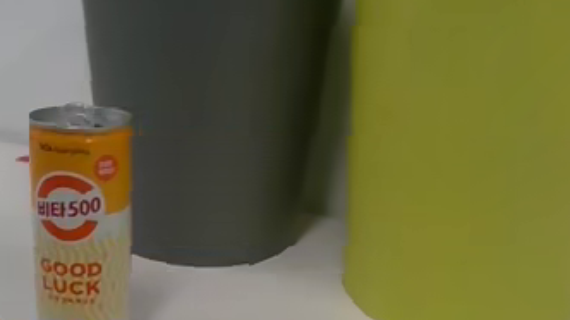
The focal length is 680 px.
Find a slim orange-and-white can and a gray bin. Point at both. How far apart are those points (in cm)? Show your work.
Slim orange-and-white can: at (79, 171), depth ≈ 32.8 cm
Gray bin: at (220, 67), depth ≈ 43.1 cm
Offset across the image ≈ 10.4 cm
Depth offset = 43.1 - 32.8 = 10.3 cm
Total distance = √(offset across the image² + depth offset²) = √(10.4² + 10.3²) = 14.6 cm
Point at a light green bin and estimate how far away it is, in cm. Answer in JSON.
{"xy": [491, 136], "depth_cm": 35.3}
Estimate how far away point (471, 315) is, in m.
0.400
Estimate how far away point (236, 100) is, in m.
0.444
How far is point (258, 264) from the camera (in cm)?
50.9
